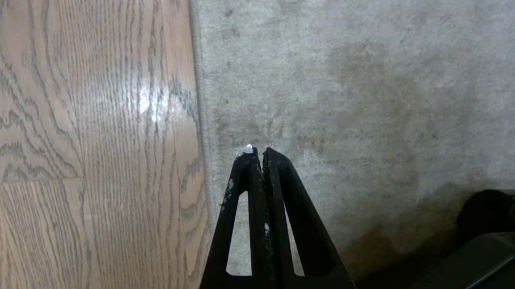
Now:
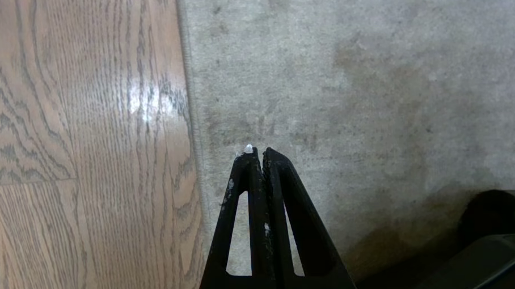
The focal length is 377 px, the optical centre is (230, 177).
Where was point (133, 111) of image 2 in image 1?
[142, 111]
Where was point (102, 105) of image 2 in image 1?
[112, 104]
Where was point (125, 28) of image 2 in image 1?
[137, 28]
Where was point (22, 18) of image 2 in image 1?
[34, 16]
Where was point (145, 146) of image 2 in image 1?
[153, 146]
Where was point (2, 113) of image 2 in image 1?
[11, 110]
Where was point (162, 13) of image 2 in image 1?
[174, 15]
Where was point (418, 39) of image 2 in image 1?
[426, 46]
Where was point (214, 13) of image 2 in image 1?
[226, 16]
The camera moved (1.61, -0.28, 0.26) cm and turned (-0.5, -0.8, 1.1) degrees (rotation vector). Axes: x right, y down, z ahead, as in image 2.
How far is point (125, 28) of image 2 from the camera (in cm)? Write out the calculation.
In image 1: (137, 28)
Lens distortion: small
Corrected for the turn = (137, 28) rotated by (0.5, 0.8, -1.1) degrees = (139, 26)
Disparity in x = 139 - 125 = 14 px
Pixels from centre = 139 - 230 = -91 px
Depth = (focal length * move right - pixels from centre * move ahead) / disparity = (377 * 1.61 - (-91) * 0.26) / 14 = (606.97 - (-23.66)) / 14 = 630.63 / 14 = 45.0 cm
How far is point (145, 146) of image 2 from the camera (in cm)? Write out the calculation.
In image 1: (153, 146)
Lens distortion: small
Corrected for the turn = (153, 146) rotated by (0.5, 0.8, -1.1) degrees = (158, 144)
Disparity in x = 158 - 145 = 13 px
Pixels from centre = 158 - 230 = -72 px
Depth = (focal length * move right - pixels from centre * move ahead) / disparity = (377 * 1.61 - (-72) * 0.26) / 13 = (606.97 - (-18.72)) / 13 = 625.69 / 13 = 48.1 cm
